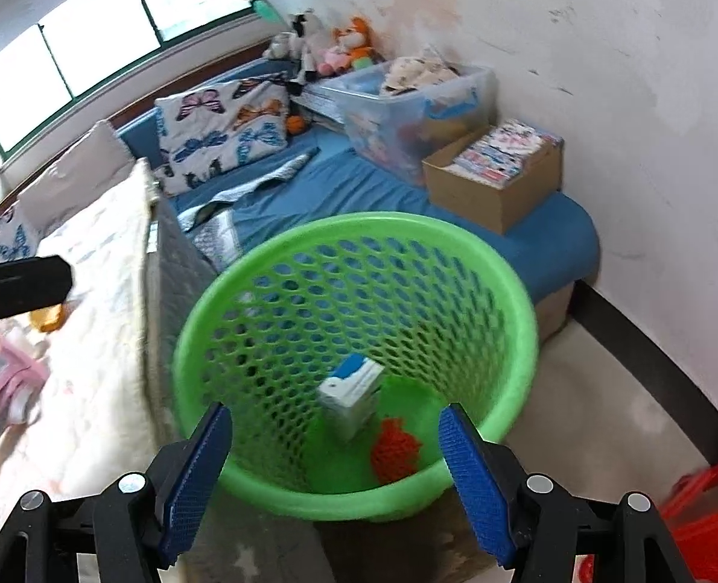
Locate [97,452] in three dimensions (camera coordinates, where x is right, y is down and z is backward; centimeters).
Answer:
(-17.5, 10.7, -18.7)

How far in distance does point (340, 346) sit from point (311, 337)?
1.75 inches

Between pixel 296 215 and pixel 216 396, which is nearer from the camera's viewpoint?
pixel 216 396

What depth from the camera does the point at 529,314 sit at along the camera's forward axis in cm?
23.3

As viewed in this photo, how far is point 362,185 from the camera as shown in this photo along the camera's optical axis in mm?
968

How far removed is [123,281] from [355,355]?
26.3 cm

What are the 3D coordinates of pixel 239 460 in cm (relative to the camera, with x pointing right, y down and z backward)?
(-8.3, 11.8, -23.1)

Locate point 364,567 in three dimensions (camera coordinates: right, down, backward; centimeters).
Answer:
(1.1, 30.3, -32.9)

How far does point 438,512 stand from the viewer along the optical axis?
14.07 inches

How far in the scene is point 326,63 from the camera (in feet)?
4.175

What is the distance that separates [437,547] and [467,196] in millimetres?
622

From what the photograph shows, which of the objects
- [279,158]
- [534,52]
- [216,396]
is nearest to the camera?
[216,396]

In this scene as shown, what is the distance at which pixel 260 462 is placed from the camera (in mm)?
278

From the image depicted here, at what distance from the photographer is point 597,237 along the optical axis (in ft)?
2.321

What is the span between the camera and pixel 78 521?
54 millimetres

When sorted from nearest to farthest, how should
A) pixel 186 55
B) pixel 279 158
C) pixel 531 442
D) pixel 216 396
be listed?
pixel 216 396 < pixel 531 442 < pixel 279 158 < pixel 186 55

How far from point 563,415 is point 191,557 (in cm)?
85.6

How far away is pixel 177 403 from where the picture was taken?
233 mm

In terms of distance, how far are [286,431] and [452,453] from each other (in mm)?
321

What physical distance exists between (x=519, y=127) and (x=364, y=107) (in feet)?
1.263

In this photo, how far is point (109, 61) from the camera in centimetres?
167.3

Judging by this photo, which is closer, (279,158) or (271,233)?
(271,233)

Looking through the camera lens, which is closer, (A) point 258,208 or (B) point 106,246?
(B) point 106,246
